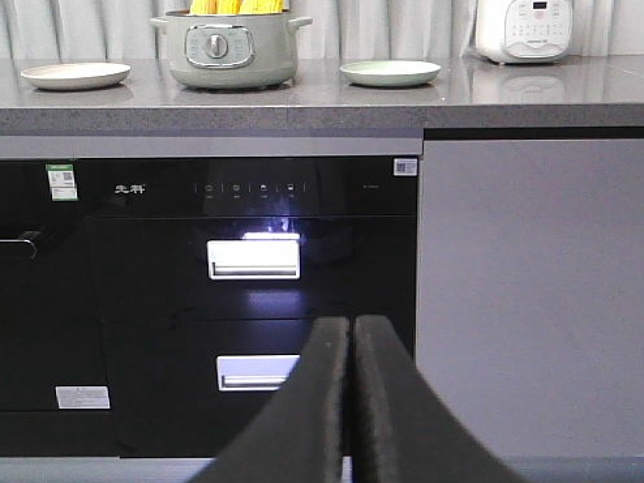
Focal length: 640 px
- Looking at this photo, is the point at (546, 69) farther from the camera than the point at (190, 29)? True or false?
- True.
- Depth check: is the point at (382, 145) in front of the point at (320, 34) from the camera's point of view? True or false?
- True.
- How far is the point at (52, 0) from where the picture was taken? Spell it out.
- One hundred sixty-five centimetres.
- What's the depth of the point at (445, 387) in this frame? Spell it out.
- One hundred twenty-seven centimetres.
- What's the camera's distance to the point at (640, 247)? Spell it out.
- One hundred twelve centimetres.
- Could you tell me how far apart the point at (190, 29) and the point at (640, 247) really are? Spell it out.
- Eighty-eight centimetres.
- Quick check: how far is the point at (52, 0) from the point at (320, 34)? Spell it out.
- Sixty-eight centimetres.
